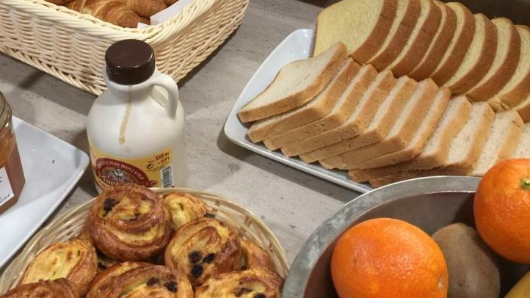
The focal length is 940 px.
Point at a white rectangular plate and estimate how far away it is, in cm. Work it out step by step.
Position in the image: (258, 84)
Opposite edges: (266, 59), (305, 172)
Apparent size = sqrt((305 - 266)**2 + (172 - 59)**2) = 120 px
Physical size ~ 11.5 cm
Distance = focal length * physical size / apparent size = 940 * 11.5 / 120 = 90.1 cm
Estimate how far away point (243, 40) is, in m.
1.00
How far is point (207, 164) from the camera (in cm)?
85.3
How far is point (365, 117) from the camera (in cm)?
81.3
